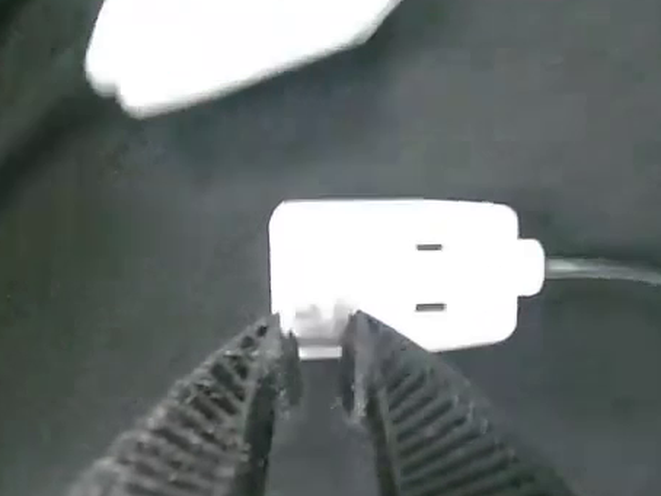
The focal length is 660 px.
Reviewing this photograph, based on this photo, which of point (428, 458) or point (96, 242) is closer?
point (428, 458)

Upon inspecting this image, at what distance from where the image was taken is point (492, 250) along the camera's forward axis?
0.134 m

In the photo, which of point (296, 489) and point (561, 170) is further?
point (296, 489)

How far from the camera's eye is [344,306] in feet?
0.441

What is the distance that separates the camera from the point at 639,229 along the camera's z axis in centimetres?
15.0

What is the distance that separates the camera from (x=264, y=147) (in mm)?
152

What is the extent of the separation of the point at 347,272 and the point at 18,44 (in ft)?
0.292

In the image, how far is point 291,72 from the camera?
0.484ft

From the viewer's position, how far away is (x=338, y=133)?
150 mm

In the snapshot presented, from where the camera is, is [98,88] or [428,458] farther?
[98,88]

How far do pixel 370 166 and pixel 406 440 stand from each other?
0.236ft

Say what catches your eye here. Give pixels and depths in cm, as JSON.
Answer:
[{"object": "two-slot socket", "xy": [399, 271], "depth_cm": 13.4}]

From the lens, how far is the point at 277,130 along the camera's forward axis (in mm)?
150

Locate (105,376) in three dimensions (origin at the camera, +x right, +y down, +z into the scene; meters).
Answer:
(-0.055, 0.031, 0.166)

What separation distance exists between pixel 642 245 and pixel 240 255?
9.4 cm

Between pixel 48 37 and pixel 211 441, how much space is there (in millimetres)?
101

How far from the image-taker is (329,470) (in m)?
0.168

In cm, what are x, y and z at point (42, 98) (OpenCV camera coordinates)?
(-6.4, -3.3, 15.2)
